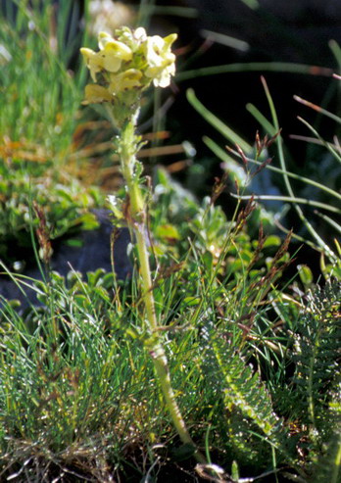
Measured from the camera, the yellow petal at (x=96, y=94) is 393 millimetres away.
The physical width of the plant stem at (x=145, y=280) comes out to 4 millimetres.
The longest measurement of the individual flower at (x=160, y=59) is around 19 millimetres.
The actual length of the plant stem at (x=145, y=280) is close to 130 millimetres.
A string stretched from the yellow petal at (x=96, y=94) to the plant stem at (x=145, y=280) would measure 73 millimetres.
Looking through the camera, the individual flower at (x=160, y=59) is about 386 millimetres away.
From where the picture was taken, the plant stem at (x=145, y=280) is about 401 millimetres away.
